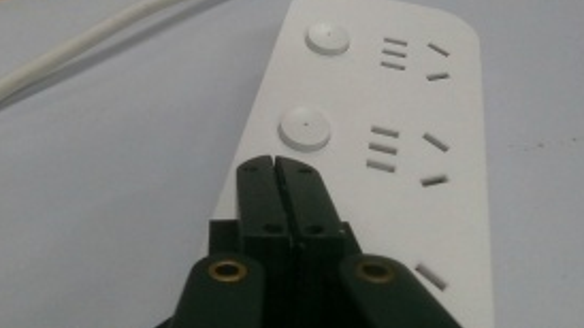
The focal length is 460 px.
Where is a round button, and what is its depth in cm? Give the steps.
Position in the image: (303, 124)
Edges: (280, 129), (329, 129)
Apparent size = 329 - 280 = 49 px
Physical size ≈ 1.4 cm
Distance = focal length * physical size / apparent size = 460 * 1.4 / 49 = 13.1 cm
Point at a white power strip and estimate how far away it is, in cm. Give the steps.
Position in the image: (367, 105)
Edges: (257, 102), (487, 187)
Apparent size = sqrt((487 - 257)^2 + (187 - 102)^2) = 245 px
Physical size ≈ 6.7 cm
Distance = focal length * physical size / apparent size = 460 * 6.7 / 245 = 12.6 cm
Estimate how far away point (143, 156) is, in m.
0.163
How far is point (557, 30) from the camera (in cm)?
21.2
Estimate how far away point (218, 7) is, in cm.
21.5
